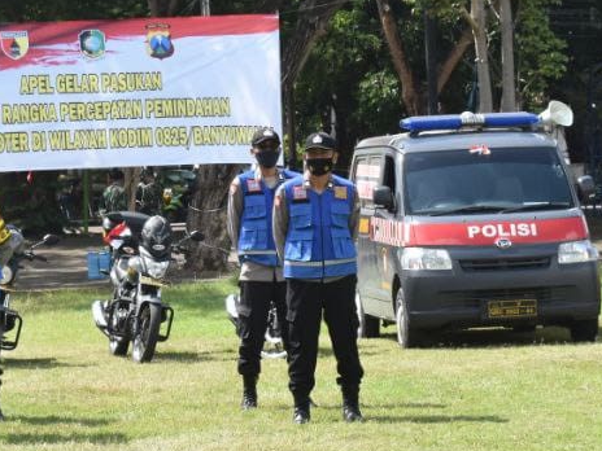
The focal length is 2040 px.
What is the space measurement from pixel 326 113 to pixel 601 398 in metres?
32.0

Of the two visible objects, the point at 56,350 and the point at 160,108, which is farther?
the point at 160,108

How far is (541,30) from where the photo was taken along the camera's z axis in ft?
124

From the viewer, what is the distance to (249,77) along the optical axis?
27.7 meters

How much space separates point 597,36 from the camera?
4302 cm

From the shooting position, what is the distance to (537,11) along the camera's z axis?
37406mm

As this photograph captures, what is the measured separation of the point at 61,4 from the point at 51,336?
617 inches

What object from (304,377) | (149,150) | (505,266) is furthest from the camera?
(149,150)

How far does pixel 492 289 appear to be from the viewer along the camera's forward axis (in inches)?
721

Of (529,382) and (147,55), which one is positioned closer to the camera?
(529,382)

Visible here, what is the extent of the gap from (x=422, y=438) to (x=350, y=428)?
81 centimetres

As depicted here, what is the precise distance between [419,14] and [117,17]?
219 inches

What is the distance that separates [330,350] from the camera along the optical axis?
19199 mm

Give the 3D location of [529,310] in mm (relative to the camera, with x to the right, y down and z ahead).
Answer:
(2062, 765, 18393)

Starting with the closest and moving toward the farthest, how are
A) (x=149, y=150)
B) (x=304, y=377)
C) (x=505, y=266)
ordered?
1. (x=304, y=377)
2. (x=505, y=266)
3. (x=149, y=150)

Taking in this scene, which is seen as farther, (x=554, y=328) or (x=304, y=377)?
(x=554, y=328)

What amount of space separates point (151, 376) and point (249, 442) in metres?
4.81

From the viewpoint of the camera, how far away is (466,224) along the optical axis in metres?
18.4

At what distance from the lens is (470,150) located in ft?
63.0

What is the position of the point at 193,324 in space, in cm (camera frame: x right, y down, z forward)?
(-119, 110, 2258)

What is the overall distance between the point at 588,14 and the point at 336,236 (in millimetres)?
29173

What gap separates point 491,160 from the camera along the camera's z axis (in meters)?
19.2

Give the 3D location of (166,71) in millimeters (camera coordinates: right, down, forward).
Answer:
(-1814, -2077, 27485)
